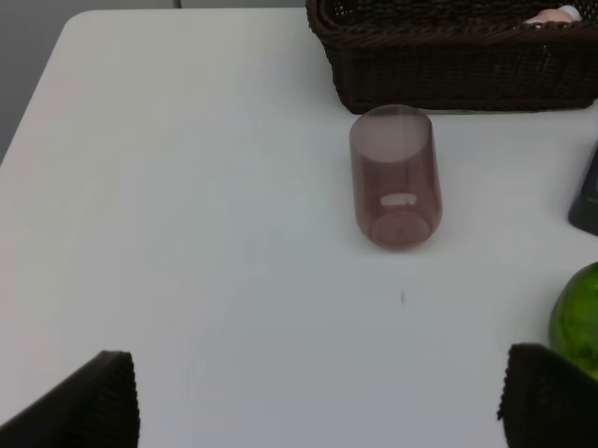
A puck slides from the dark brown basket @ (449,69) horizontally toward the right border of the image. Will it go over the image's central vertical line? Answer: no
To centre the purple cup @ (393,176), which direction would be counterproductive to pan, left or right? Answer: left
